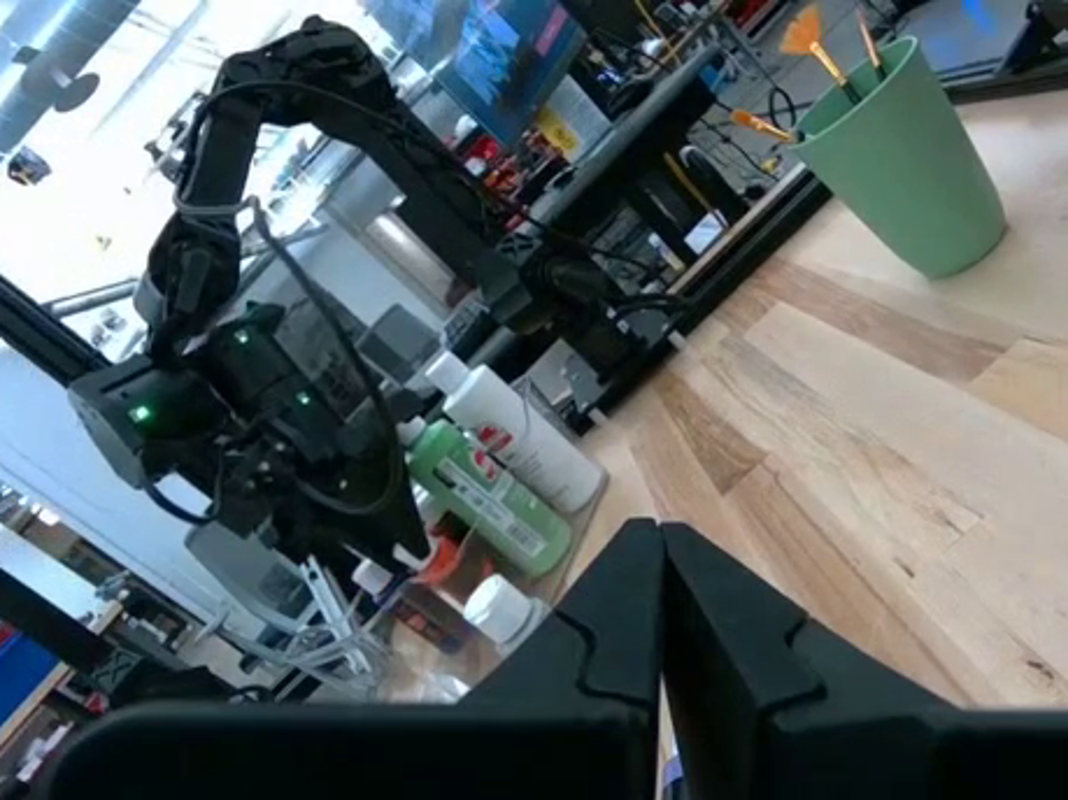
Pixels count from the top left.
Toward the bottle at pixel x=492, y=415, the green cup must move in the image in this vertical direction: down.
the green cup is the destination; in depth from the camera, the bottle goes closer
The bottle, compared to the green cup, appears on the left side in the image.
